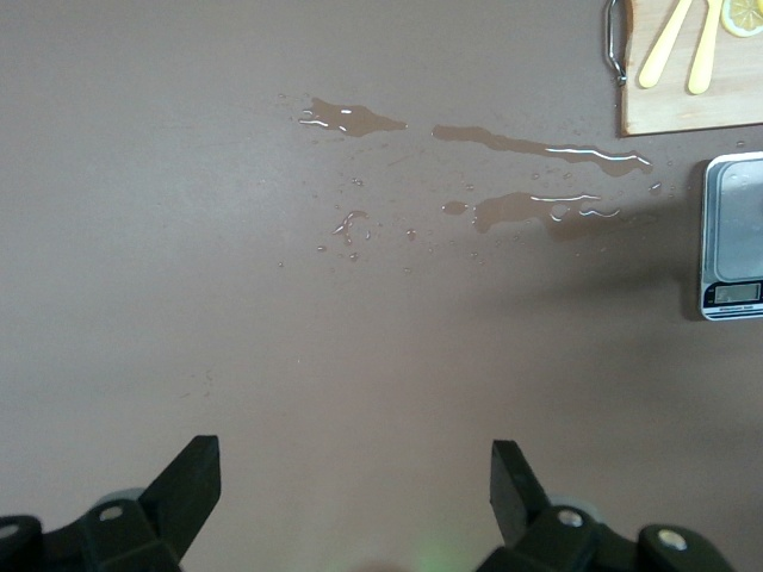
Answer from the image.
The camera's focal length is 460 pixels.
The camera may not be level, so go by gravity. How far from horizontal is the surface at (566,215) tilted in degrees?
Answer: 0°
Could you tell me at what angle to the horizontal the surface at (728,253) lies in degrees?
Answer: 3°
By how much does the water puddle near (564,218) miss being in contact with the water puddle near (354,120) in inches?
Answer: 5.2 in
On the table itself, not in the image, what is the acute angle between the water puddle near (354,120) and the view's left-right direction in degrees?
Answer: 13°
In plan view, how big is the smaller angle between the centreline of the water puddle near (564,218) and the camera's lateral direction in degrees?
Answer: 2°
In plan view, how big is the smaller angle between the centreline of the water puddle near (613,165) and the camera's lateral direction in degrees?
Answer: 8°
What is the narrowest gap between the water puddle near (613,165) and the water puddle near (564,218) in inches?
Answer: 1.1 in
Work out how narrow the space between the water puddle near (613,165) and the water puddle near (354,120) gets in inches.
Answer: 1.3 in
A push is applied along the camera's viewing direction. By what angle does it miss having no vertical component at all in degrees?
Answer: 79°
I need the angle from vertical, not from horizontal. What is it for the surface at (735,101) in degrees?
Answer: 86°
